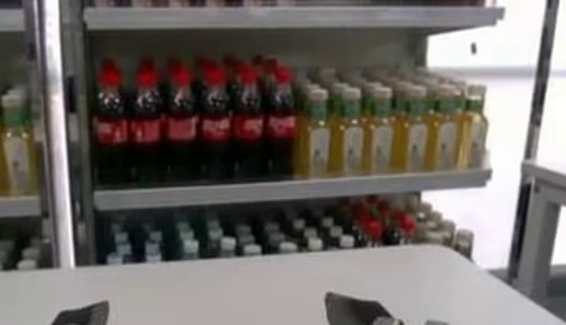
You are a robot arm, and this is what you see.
Operator: Distance between pixel (289, 88) and pixel (485, 17) please
In centimeters, please.
Robot: 45.6
Operator: distance camera pixel (327, 101)
In centimeters, please.
Robot: 121.5
Operator: What's the length of the vector from pixel (460, 289) to pixel (291, 272)? In centimeters, please.
Robot: 17.1
Operator: I'd like the distance from the camera to pixel (485, 17). In centimeters, please.
Robot: 126.2
Operator: Pixel (291, 272) and pixel (178, 131): which of them is farther from the lens?
Robot: pixel (178, 131)
Operator: How far does the camera sit from pixel (289, 88)? In centimeters, please.
Robot: 116.3
Operator: pixel (460, 289) further than 70 cm from cam
Robot: no
